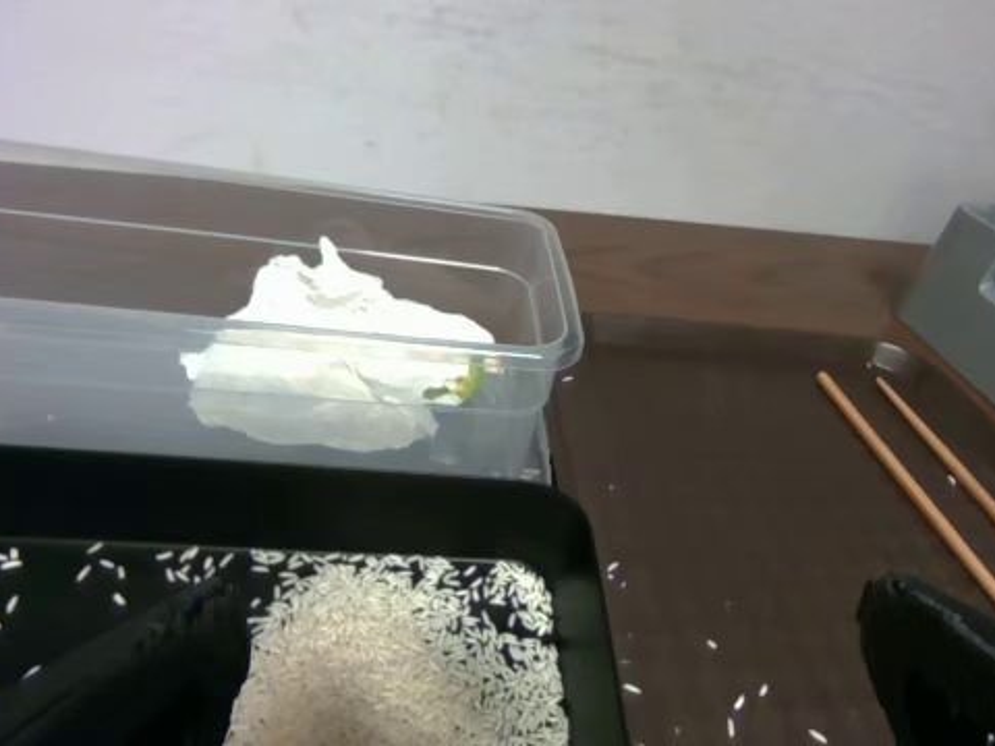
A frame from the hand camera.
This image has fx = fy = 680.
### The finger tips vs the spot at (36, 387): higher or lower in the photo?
Lower

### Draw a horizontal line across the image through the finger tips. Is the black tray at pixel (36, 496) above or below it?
Above

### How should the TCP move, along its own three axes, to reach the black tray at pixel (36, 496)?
7.6 inches left; 3.1 inches down; 5.2 inches forward

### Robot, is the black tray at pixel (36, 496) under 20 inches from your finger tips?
Yes

